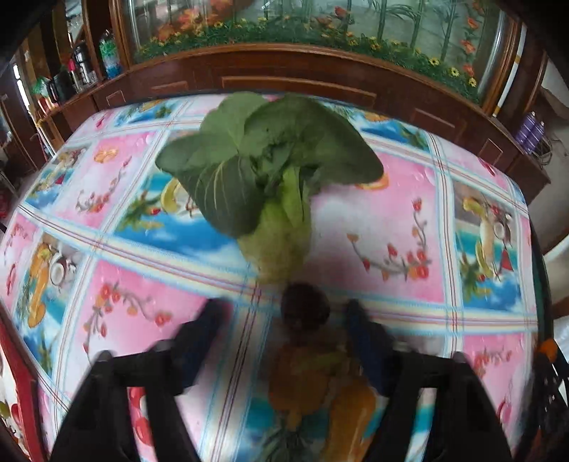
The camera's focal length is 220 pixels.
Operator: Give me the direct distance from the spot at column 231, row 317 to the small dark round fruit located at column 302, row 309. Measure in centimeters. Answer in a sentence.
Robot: It comes to 4.5 centimeters.
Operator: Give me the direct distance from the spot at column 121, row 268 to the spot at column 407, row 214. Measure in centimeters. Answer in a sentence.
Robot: It comes to 22.2 centimeters.
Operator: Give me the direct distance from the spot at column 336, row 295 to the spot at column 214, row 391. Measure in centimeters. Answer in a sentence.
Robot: It comes to 9.0 centimeters.
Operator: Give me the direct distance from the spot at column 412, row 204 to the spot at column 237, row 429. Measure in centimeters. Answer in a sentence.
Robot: It comes to 20.0 centimeters.
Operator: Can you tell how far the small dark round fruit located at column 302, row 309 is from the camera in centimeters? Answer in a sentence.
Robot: The small dark round fruit located at column 302, row 309 sits about 9.7 centimeters away.
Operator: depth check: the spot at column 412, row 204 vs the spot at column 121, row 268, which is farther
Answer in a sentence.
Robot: The spot at column 412, row 204 is deeper.
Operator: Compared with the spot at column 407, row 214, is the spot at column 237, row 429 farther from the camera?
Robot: No.
